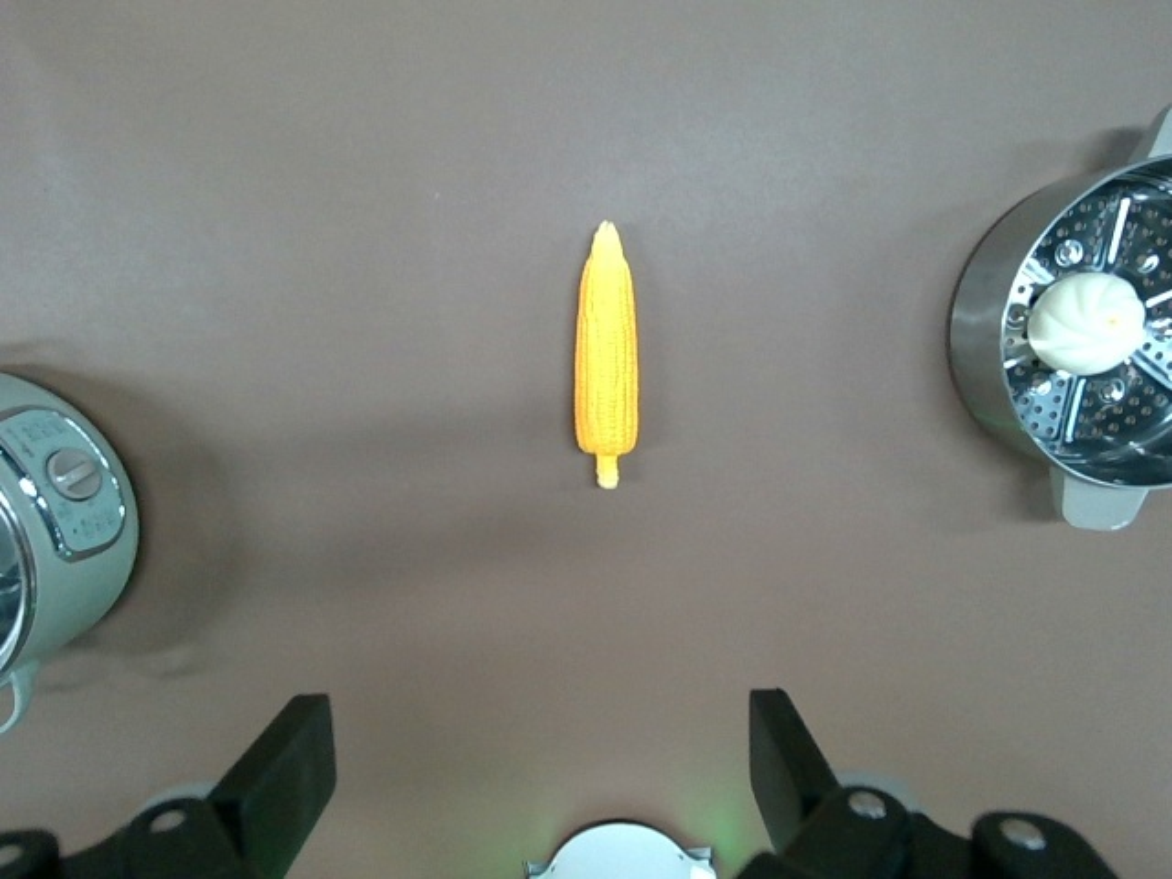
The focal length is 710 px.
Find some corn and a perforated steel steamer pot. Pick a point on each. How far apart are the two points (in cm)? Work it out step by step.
Corn: at (608, 343), depth ≈ 53.4 cm
Perforated steel steamer pot: at (1101, 425), depth ≈ 57.8 cm
Difference across the image ≈ 41.2 cm
Depth difference = 57.8 − 53.4 = 4.4 cm
Distance = √(difference across the image² + depth difference²) = √(41.2² + 4.4²) = 41.4 cm
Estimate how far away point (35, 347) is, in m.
0.589
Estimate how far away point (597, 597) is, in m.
0.628
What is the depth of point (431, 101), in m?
0.544
